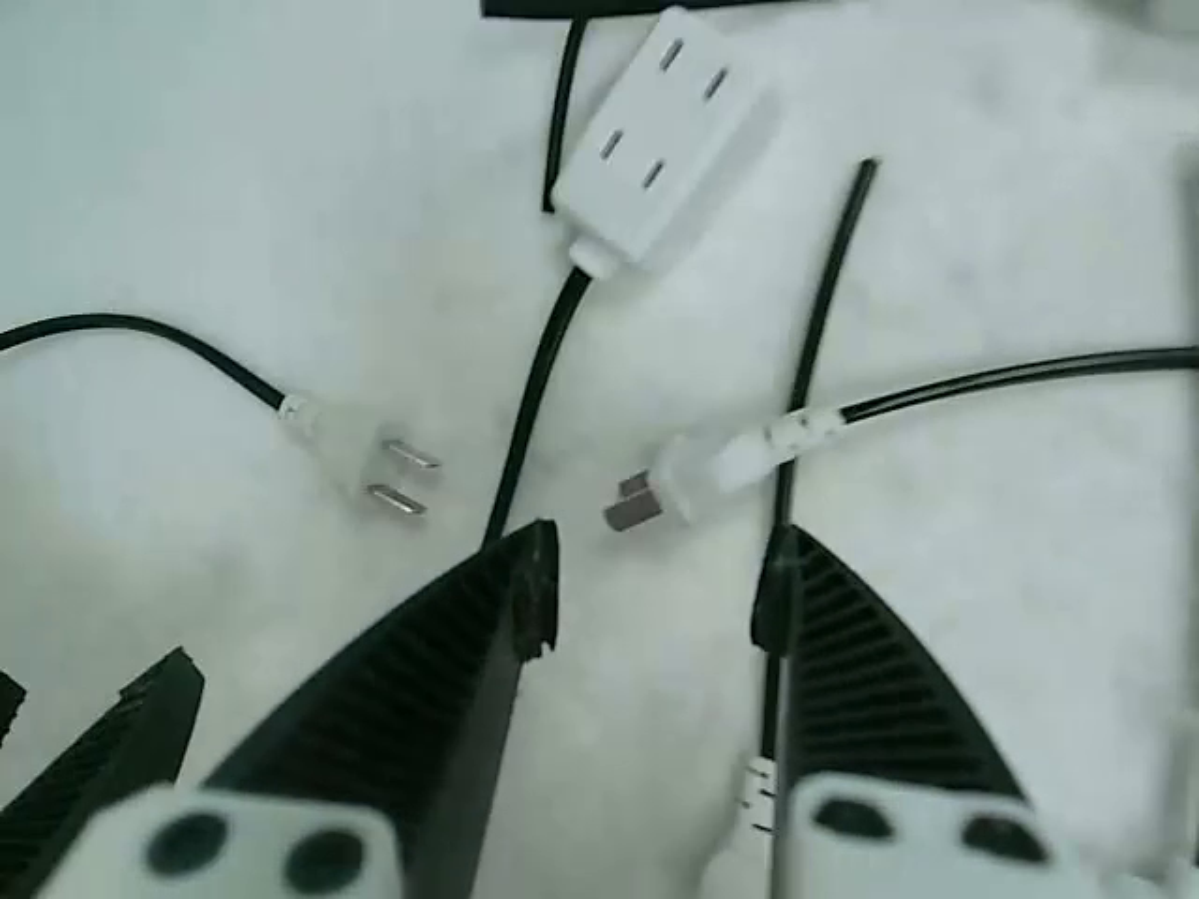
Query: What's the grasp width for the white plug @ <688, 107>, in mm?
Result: Just about 33 millimeters.
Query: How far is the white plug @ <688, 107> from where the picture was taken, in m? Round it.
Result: Approximately 0.18 meters.
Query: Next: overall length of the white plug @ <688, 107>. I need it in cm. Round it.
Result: About 6 centimeters.
